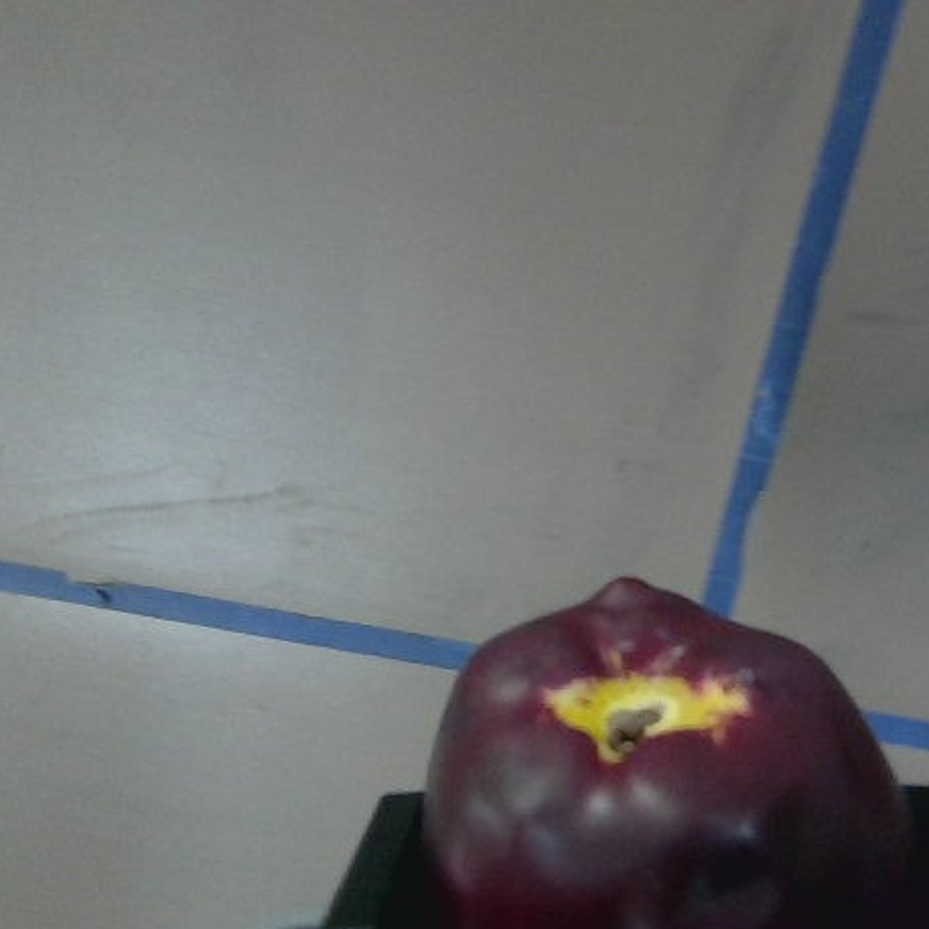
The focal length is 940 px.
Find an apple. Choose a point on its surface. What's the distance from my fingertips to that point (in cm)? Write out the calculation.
Where the fingertips would meet: pixel (659, 826), depth ≈ 16.0 cm
Apple: pixel (664, 796), depth ≈ 13.6 cm
Ahead = object depth − fingertip depth = 13.6 − 16.0 = -2.4 cm
Right of the fingertips ≈ -0.1 cm
Down from the fingertips ≈ -1.3 cm
Distance = √(ahead² + right² + down²) = √((-2.4)² + (-0.1)² + (-1.3)²) = 2.7 cm
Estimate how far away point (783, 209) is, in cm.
23.9
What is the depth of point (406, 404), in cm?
25.7
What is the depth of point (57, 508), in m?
0.27
